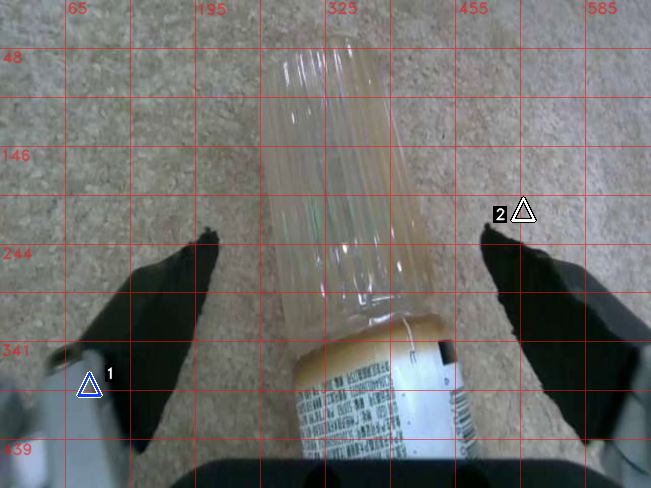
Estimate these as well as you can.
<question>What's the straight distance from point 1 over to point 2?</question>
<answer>208 mm</answer>
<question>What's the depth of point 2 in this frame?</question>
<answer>191 mm</answer>
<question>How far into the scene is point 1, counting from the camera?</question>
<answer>62 mm</answer>
